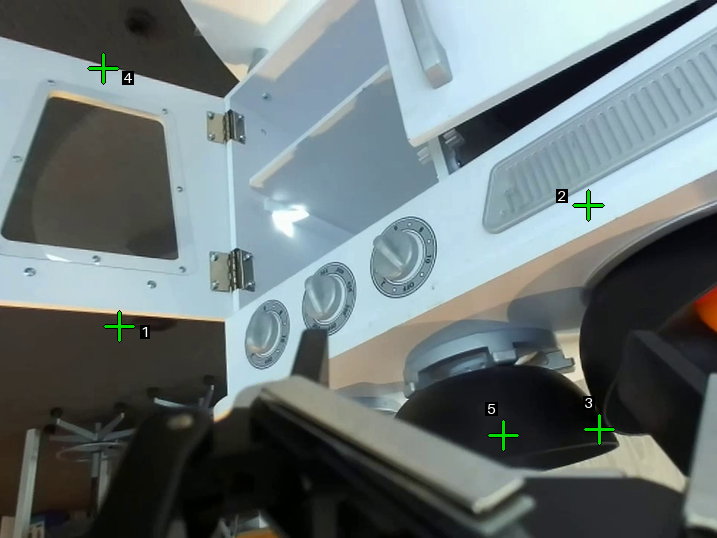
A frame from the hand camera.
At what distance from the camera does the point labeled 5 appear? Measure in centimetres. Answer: 33.1
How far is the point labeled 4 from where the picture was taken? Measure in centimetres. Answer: 60.0
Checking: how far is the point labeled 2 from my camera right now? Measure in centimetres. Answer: 29.9
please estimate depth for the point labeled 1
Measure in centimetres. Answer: 297.9
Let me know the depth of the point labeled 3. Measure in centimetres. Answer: 34.2
